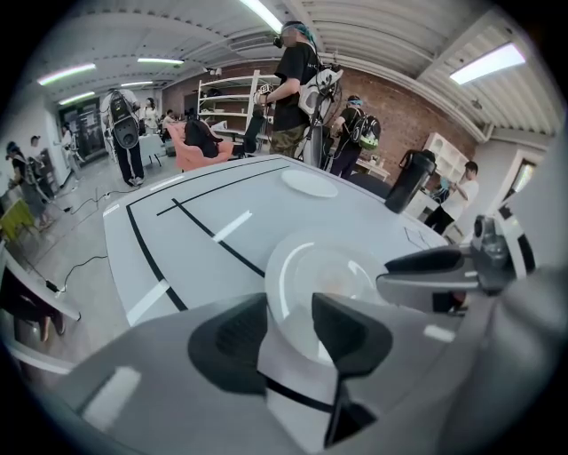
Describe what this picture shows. A gripper with dark fingers reaches over a white table marked with black lines, with round white dishes on it, while several people stand or sit in a large room with a brick wall behind.
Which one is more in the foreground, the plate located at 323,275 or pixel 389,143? plate located at 323,275
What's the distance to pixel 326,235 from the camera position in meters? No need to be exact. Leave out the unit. 0.15
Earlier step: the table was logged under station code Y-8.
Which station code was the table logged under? The table was logged under station code Y-8.
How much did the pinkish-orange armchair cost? Can't tell from the photo.
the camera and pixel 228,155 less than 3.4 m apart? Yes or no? yes
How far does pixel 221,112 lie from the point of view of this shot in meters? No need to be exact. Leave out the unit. 2.57
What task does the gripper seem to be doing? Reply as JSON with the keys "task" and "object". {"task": "handling a dish on the table with the gripper", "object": "round white dish"}
